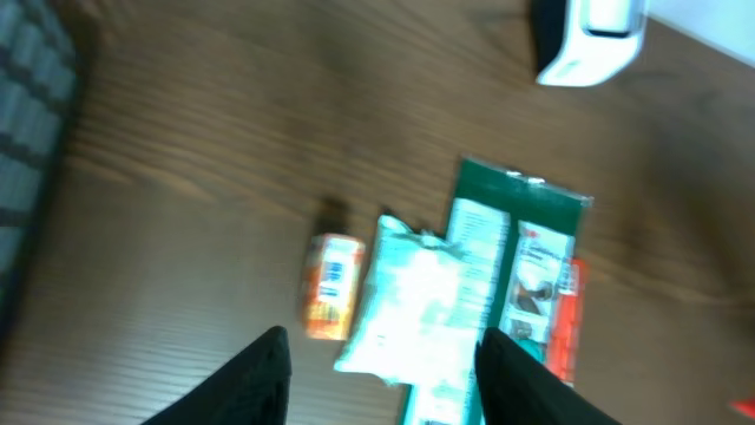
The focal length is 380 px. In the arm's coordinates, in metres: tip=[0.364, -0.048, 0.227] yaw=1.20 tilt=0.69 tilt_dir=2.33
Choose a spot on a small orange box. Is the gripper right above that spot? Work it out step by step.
Small orange box: pixel (336, 254)
Spot straight below the gripper: (284, 294)
Gap right in the picture ≈ 0.031 m
Gap up in the picture ≈ 0.031 m
Picture right, in the arm's axes = (cos(yaw), sin(yaw)) = (cos(1.20), sin(1.20)) = (0.362, 0.932)
Picture up, in the arm's axes = (-sin(yaw), cos(yaw)) = (-0.932, 0.362)
Move = gap right × picture right + gap up × picture up = 0.031 × (0.362, 0.932) + 0.031 × (-0.932, 0.362) = (-0.018, 0.040) m
Target = tip + move = (0.364, -0.048) + (-0.018, 0.040) = (0.346, -0.008) m
Distance to move = √((-0.018)² + 0.040²) = 0.044 m
Lined up (within 0.02 m)? 0.044 ≥ 0.02, so no
